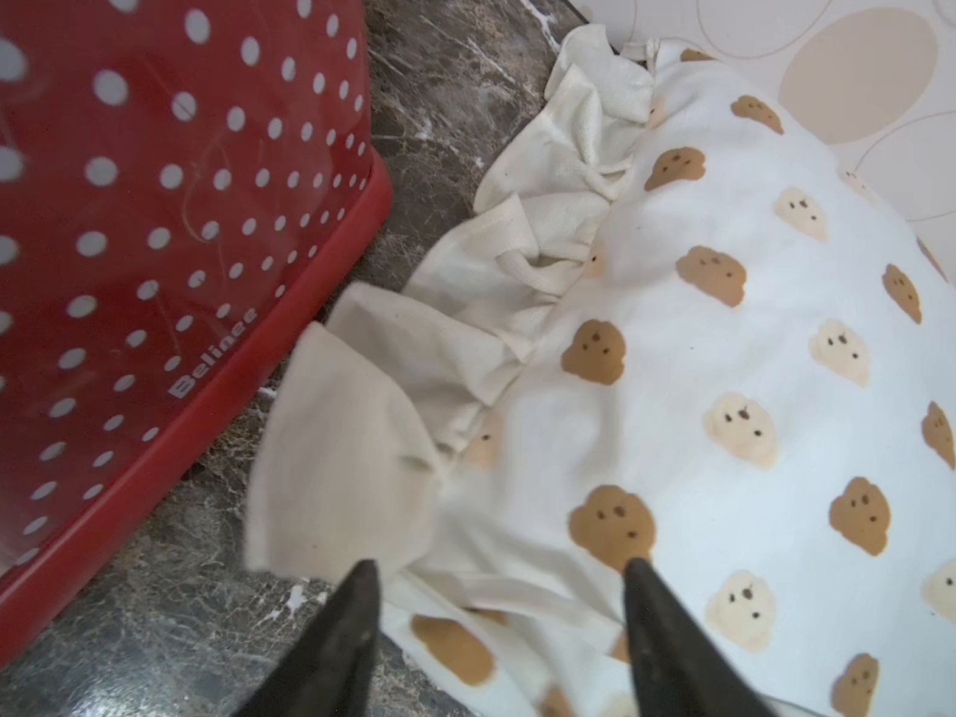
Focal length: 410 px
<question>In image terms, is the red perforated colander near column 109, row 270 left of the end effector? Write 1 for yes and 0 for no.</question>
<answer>1</answer>
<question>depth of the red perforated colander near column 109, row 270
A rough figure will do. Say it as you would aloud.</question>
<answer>Four inches.</answer>
